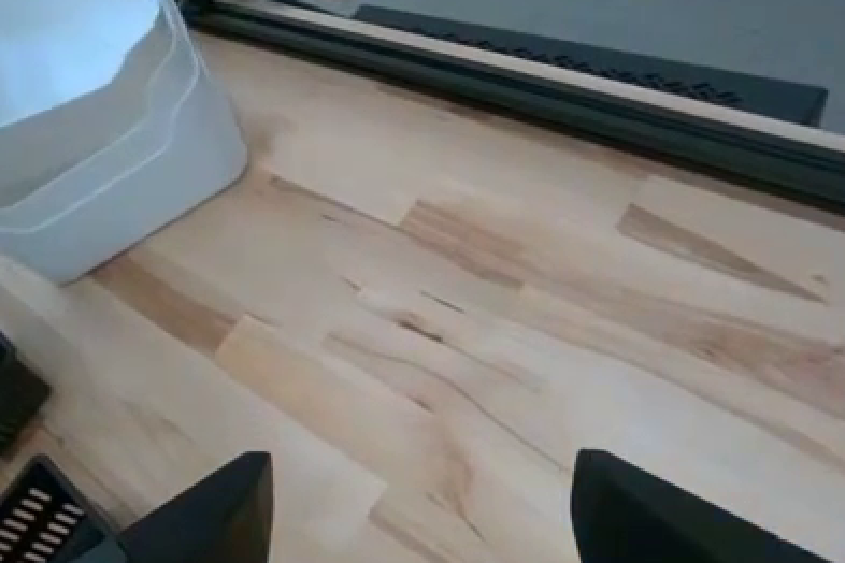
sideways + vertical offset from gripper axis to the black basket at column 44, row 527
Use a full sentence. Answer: The sideways and vertical offset from the gripper's axis to the black basket at column 44, row 527 is 7.7 inches left and 6.7 inches down.
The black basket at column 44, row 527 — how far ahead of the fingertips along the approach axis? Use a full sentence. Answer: Only counting the approach direction, the black basket at column 44, row 527 is forward of the fingertip plane by 9.4 inches.
